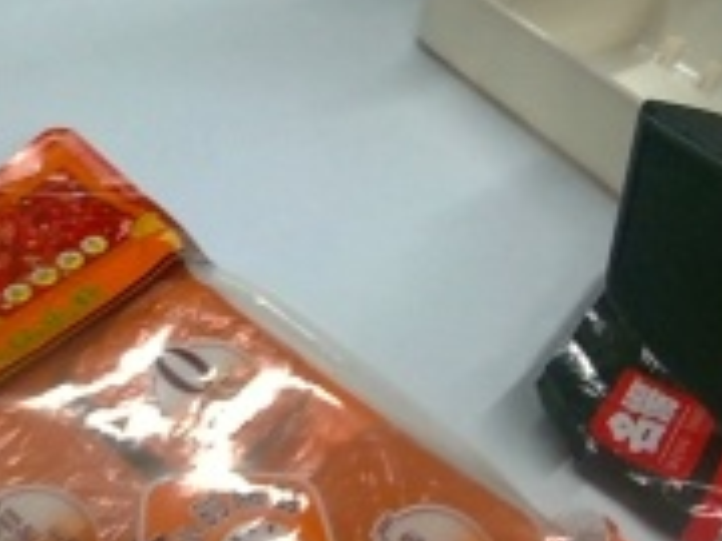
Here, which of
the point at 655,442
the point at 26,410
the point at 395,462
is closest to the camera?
the point at 26,410

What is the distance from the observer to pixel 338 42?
44.3cm

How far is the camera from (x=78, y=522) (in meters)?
0.217

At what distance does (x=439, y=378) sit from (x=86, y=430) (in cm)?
12.6

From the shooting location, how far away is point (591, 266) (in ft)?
1.217

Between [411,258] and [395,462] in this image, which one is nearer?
[395,462]

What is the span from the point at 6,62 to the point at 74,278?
14.1 cm

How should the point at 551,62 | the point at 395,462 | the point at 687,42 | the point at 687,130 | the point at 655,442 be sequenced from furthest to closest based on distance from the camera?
the point at 687,42 > the point at 551,62 > the point at 655,442 > the point at 395,462 > the point at 687,130

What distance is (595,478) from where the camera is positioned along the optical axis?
0.986ft

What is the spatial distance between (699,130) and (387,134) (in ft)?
1.011

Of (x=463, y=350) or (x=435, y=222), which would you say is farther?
(x=435, y=222)

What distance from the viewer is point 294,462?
24.9cm

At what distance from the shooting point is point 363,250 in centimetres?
34.4

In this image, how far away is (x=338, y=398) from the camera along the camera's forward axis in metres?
0.271

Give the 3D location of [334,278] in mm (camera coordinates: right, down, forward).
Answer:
(-11, 3, 329)

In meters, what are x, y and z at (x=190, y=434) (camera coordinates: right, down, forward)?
(-0.048, 0.046, 0.245)

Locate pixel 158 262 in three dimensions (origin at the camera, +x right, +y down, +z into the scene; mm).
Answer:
(-69, -3, 292)

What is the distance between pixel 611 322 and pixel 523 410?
5.2cm

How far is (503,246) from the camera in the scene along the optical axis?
1.202 feet

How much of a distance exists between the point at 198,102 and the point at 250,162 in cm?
4.4

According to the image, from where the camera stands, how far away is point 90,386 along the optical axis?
0.810ft

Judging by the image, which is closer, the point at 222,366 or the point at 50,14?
the point at 222,366

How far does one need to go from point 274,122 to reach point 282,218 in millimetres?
61
